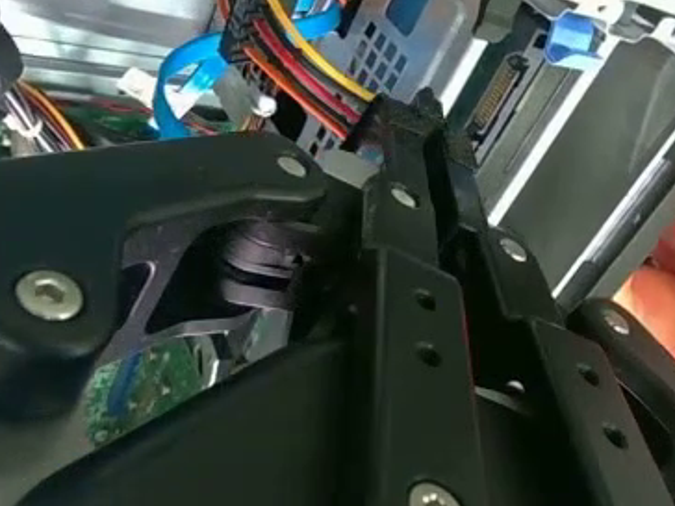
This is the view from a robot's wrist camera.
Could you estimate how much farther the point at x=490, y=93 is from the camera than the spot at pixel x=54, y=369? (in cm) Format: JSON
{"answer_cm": 13.0}
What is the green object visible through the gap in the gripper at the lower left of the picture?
It is a green circuit board.
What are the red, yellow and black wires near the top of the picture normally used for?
Carrying electrical power to components
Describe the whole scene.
A black robotic gripper fills much of the foreground, reaching into what looks like the inside of a computer. Behind it are colored wires, a bright blue cable and metal casing. Part of a person's skin shows at the right edge.
